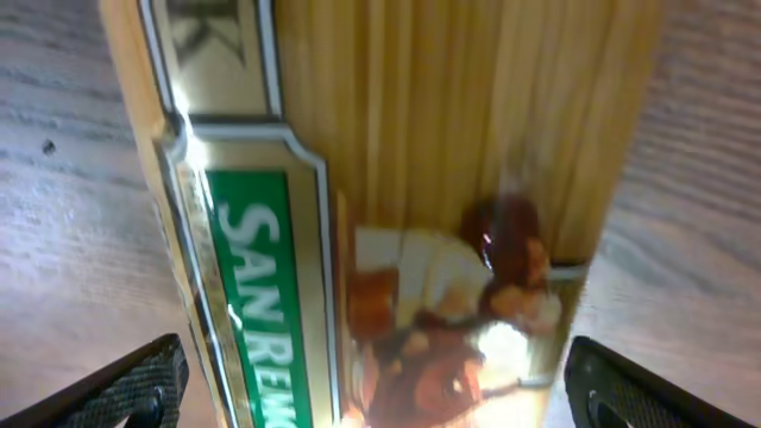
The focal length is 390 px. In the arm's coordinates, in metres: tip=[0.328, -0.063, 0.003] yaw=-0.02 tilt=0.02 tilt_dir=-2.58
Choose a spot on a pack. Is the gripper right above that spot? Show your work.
Pack: pixel (404, 203)
Where the gripper would land: (376, 355)
Gap right in the picture ≈ 0.005 m
Gap up in the picture ≈ 0.048 m
Picture right, in the arm's axes = (cos(yaw), sin(yaw)) = (cos(-0.02), sin(-0.02)) = (1.000, -0.020)
Picture up, in the arm's axes = (-sin(yaw), cos(yaw)) = (0.020, 1.000)
Move = gap right * picture right + gap up * picture up = 0.005 * (1.000, -0.020) + 0.048 * (0.020, 1.000) = (0.006, 0.048) m
New position = tip + move = (0.328, -0.063) + (0.006, 0.048) = (0.334, -0.015) m
Length of the move = sqrt(0.006^2 + 0.048^2) = 0.048 m
Lined up (within 0.02 m)? 0.048 >= 0.02, so no
